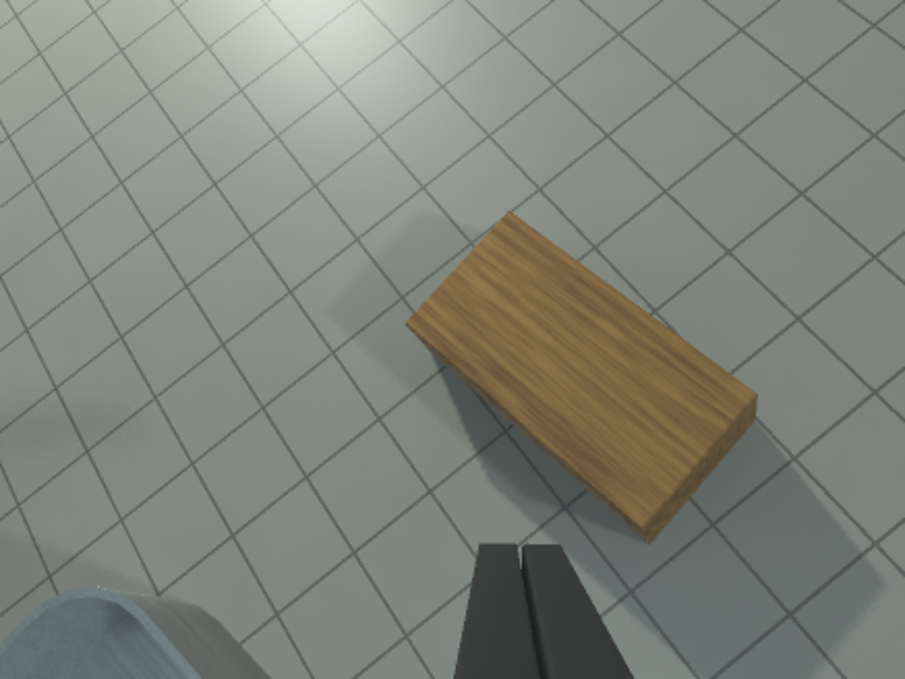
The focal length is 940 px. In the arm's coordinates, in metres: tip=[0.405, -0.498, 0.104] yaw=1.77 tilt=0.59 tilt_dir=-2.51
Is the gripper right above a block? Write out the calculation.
Block: pixel (585, 373)
Spot straight below the gripper: (597, 606)
Error right in the picture ≈ 0.002 m
Error up in the picture ≈ 0.060 m
Picture right, in the arm's axes = (cos(yaw), sin(yaw)) = (cos(1.77), sin(1.77)) = (-0.198, 0.980)
Picture up, in the arm's axes = (-sin(yaw), cos(yaw)) = (-0.980, -0.198)
Move = error right × picture right + error up × picture up = 0.002 × (-0.198, 0.980) + 0.060 × (-0.980, -0.198) = (-0.059, -0.010) m
New position = tip + move = (0.405, -0.498) + (-0.059, -0.010) = (0.346, -0.508) m
Length of the move = √((-0.059)² + (-0.010)²) = 0.060 m
Lined up (within 0.02 m)? 0.060 ≥ 0.02, so no
